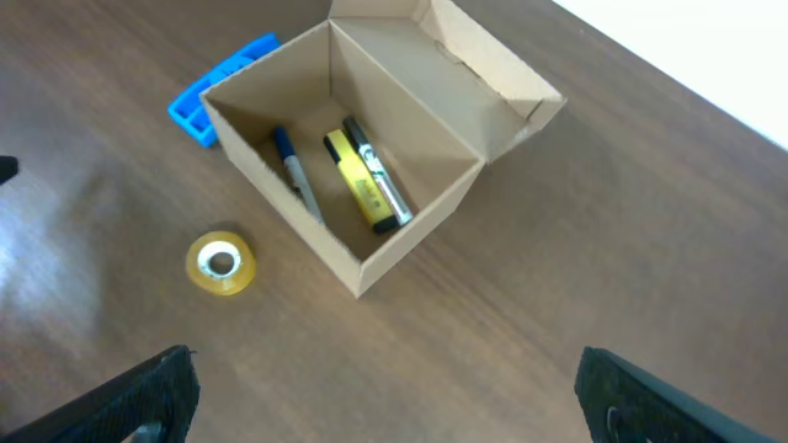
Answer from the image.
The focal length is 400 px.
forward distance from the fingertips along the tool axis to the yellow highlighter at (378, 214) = 11.2 inches
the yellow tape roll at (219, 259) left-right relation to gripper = left
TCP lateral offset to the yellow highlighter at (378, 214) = left: 0.5 inches
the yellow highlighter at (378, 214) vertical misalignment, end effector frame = down: 3.4 inches
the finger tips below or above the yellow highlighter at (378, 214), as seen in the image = below
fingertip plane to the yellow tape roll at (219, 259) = 9.8 inches
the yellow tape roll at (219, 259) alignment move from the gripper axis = left: 6.3 inches, then down: 4.5 inches
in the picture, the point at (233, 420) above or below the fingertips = below
